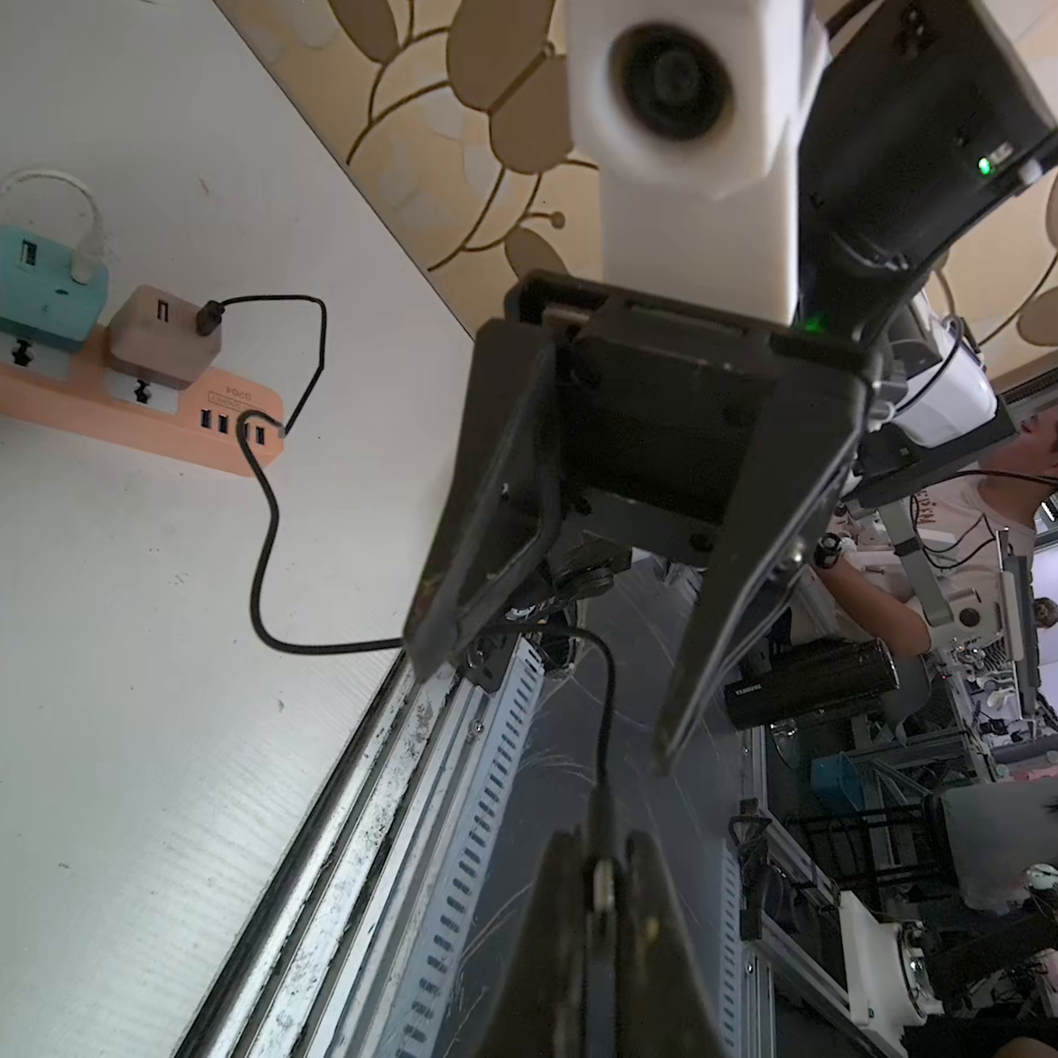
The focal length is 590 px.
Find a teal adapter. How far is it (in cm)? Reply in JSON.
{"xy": [48, 310], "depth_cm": 27.9}
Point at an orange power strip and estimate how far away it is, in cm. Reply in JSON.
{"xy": [66, 398], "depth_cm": 30.1}
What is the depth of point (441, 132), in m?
0.627
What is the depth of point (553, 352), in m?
0.158
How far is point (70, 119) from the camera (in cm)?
37.9
